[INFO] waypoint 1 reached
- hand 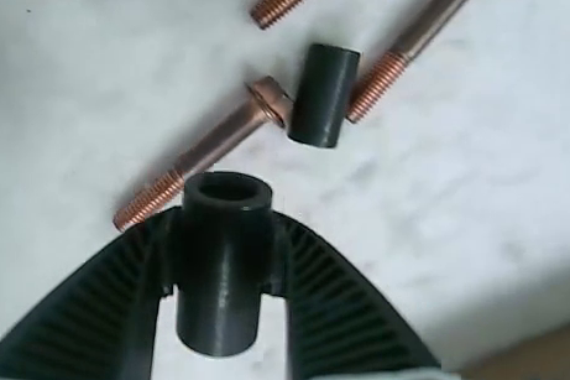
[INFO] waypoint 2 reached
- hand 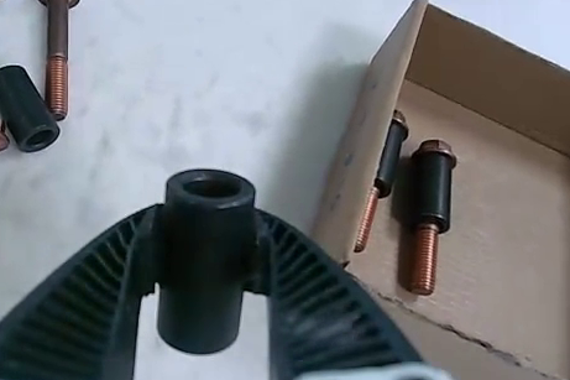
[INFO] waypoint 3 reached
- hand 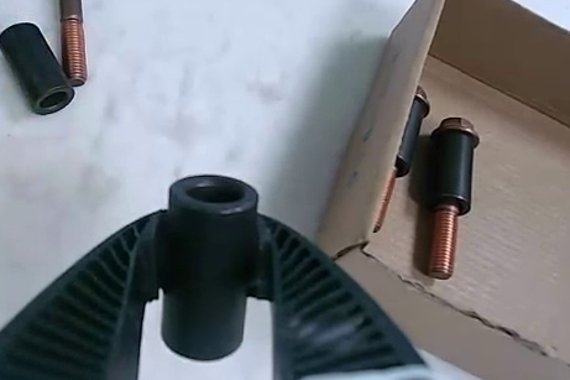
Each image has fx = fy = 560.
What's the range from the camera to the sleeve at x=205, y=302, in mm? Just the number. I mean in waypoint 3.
123
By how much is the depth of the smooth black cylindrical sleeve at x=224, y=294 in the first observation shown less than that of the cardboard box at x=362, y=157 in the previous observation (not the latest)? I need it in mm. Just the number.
107
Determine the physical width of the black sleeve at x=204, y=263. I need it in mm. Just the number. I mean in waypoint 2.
22
